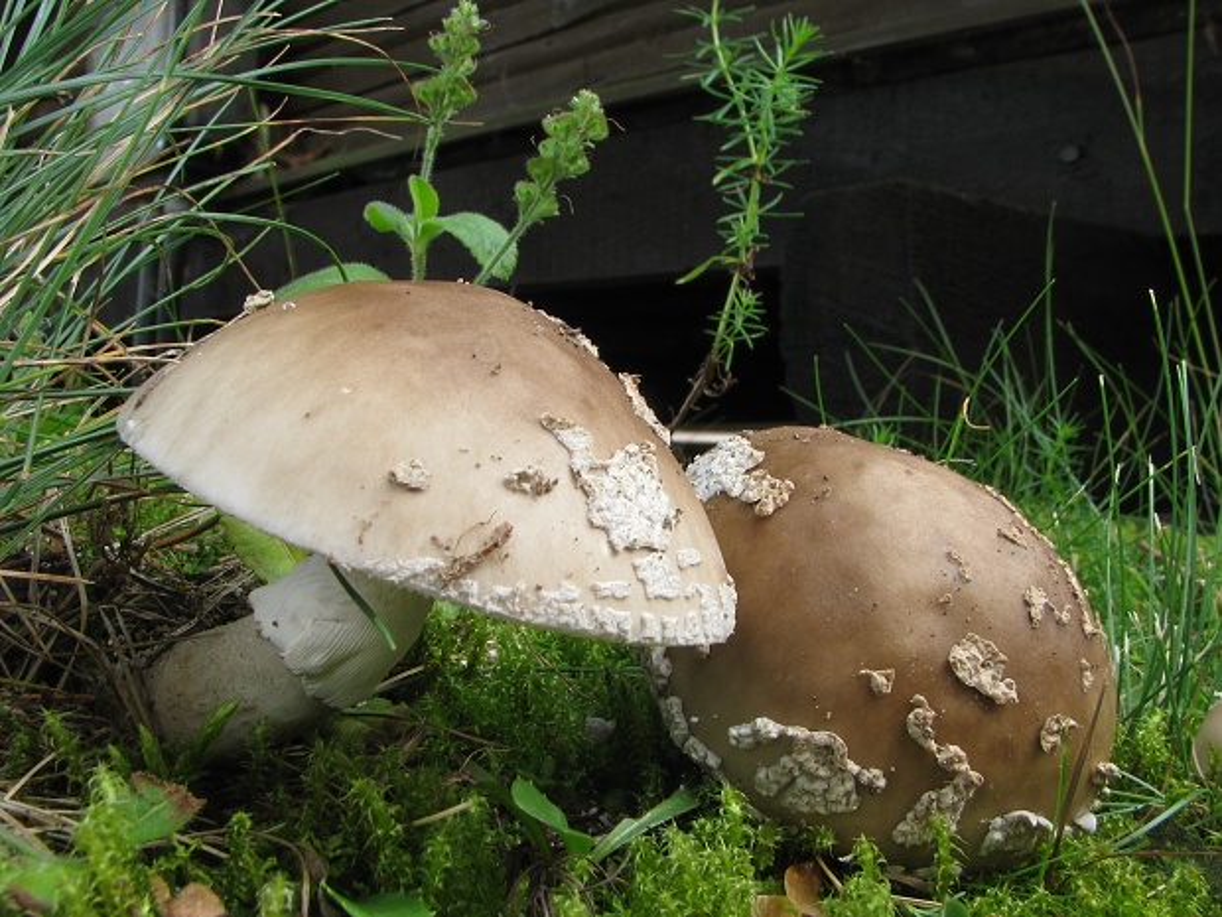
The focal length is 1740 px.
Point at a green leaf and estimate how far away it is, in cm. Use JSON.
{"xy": [330, 279], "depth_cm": 33.9}
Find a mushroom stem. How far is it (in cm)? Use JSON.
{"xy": [286, 655], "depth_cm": 29.6}
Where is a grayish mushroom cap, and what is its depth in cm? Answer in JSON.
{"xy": [444, 460], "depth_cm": 25.9}
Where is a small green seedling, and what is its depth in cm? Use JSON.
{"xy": [560, 825], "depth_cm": 27.8}
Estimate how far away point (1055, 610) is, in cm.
30.7
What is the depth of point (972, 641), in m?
0.297
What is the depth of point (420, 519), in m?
0.254
